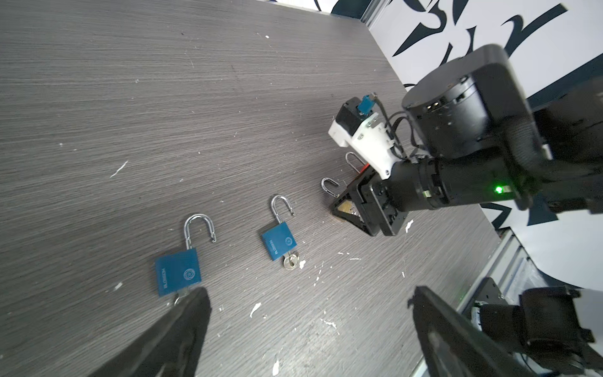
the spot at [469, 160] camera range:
180 mm.
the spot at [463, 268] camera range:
428 mm.
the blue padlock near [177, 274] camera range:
214 mm.
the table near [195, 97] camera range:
316 mm.
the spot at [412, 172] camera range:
226 mm.
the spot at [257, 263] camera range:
264 mm.
